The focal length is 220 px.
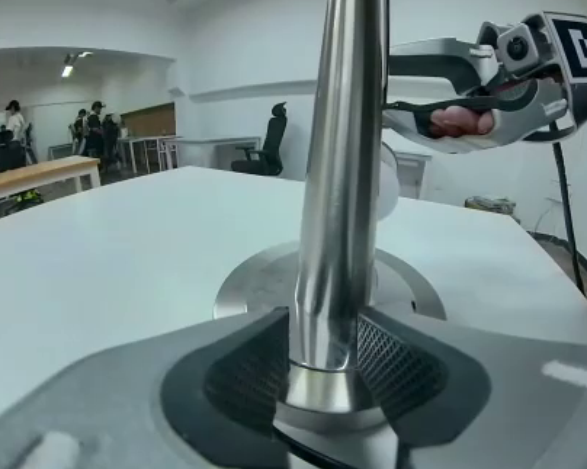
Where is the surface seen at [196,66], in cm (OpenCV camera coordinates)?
(-170.8, -273.3, 288.7)

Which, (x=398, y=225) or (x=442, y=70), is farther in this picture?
(x=398, y=225)

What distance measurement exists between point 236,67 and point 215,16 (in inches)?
41.79

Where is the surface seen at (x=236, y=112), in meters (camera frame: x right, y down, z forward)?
(-0.918, -1.832, 2.989)

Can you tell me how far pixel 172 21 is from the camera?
2409 mm

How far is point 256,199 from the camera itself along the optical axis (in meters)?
0.409

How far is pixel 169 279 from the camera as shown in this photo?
0.675 feet

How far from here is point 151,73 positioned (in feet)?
11.194

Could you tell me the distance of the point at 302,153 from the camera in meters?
2.735

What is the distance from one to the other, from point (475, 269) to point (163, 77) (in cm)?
514.8

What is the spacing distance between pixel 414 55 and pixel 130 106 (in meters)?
6.436

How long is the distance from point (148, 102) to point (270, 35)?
3266 millimetres

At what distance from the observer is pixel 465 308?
15.3cm

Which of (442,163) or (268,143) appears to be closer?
(442,163)

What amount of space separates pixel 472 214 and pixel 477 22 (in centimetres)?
252.8

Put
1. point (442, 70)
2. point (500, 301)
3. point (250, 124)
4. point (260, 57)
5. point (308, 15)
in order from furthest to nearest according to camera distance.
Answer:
point (250, 124) → point (260, 57) → point (308, 15) → point (500, 301) → point (442, 70)

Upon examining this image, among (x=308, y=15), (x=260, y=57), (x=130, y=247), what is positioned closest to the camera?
(x=130, y=247)

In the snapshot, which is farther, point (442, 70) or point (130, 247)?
point (130, 247)

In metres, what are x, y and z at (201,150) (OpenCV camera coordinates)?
(-1.709, -1.483, 3.671)

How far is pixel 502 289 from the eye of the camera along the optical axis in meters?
0.163

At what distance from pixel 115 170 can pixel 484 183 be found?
639.8 centimetres

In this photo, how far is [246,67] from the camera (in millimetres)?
2510

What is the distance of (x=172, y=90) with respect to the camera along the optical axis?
3152 mm
